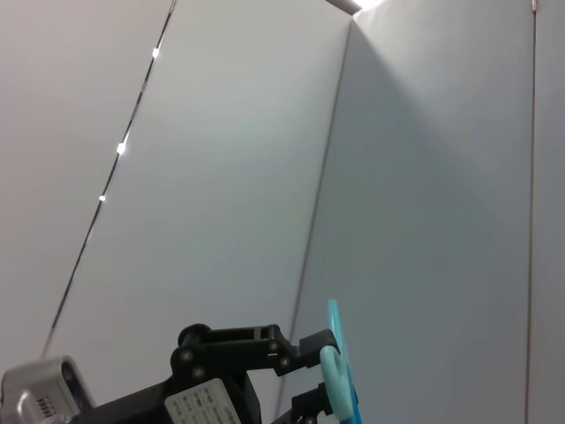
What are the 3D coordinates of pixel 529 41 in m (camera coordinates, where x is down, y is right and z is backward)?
(-0.217, 0.303, -0.680)

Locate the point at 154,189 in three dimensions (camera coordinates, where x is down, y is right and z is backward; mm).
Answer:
(-37, -207, -829)

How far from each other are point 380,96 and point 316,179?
0.188 metres

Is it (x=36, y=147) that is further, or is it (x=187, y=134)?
(x=187, y=134)

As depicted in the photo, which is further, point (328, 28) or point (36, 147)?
point (328, 28)

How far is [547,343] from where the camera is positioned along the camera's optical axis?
534 mm

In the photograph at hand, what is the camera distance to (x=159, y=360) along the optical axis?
76.5cm

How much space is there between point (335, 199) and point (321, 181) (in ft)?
0.248

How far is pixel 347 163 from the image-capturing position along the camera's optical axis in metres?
0.942

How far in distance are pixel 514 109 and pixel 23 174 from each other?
2.118ft

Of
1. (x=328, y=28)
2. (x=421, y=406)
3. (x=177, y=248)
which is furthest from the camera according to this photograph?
(x=328, y=28)

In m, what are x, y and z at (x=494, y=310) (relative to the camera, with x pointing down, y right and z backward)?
(0.107, 0.228, -0.596)

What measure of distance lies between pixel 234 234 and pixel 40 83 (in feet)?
1.189

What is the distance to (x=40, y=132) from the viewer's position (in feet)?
2.484

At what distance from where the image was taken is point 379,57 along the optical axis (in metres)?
0.982

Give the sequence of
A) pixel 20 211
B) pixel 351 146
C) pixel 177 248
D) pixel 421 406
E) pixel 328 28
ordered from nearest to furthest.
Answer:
pixel 421 406 → pixel 20 211 → pixel 177 248 → pixel 351 146 → pixel 328 28

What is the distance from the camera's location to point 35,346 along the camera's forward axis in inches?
26.99

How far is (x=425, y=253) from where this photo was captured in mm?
711

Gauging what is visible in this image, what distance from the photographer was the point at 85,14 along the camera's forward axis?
32.75 inches

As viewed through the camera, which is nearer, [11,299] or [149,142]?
[11,299]

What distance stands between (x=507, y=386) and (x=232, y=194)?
514mm

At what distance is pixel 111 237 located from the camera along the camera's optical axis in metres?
0.776

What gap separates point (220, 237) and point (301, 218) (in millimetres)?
166
